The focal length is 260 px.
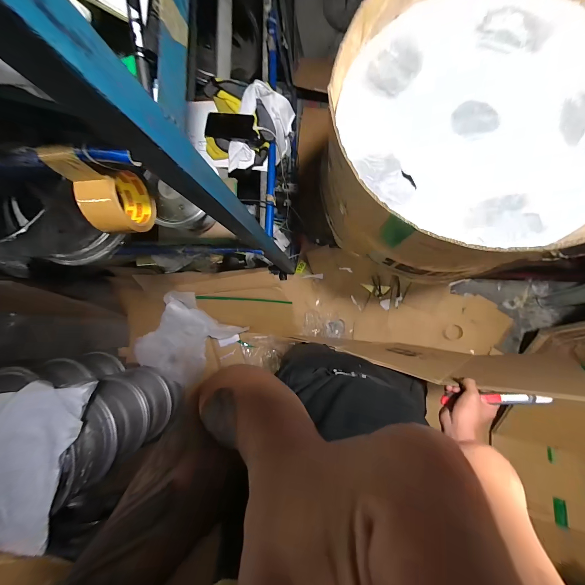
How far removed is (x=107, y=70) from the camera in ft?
0.693

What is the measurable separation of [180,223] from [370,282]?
107.7cm

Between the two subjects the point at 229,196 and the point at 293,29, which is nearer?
the point at 229,196

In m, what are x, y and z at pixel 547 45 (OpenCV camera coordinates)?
(0.459, -0.444, 0.462)

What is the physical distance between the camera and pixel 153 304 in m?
1.572

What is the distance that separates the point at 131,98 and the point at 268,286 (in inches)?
43.88

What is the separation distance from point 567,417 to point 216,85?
78.69 inches

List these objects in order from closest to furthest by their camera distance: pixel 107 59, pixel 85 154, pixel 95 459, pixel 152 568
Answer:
pixel 152 568
pixel 107 59
pixel 85 154
pixel 95 459

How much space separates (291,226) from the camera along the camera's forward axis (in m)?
1.353

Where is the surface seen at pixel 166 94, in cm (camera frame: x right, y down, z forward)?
(-14.3, -22.3, 29.0)

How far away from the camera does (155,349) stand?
5.479 ft

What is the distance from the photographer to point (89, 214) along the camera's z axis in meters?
0.352

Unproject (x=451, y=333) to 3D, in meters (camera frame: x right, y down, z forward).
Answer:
(0.820, 0.211, 1.322)

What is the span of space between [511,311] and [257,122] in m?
1.532

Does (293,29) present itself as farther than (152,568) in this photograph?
Yes

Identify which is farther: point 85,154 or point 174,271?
point 174,271

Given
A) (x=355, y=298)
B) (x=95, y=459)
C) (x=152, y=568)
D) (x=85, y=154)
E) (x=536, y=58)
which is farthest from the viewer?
(x=355, y=298)

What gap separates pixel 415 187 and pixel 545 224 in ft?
0.736

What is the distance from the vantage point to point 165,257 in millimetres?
1265

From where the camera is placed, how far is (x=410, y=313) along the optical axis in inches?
55.63

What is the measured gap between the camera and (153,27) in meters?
0.286

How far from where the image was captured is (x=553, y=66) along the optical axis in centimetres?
45.8

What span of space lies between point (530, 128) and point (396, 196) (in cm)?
25.7
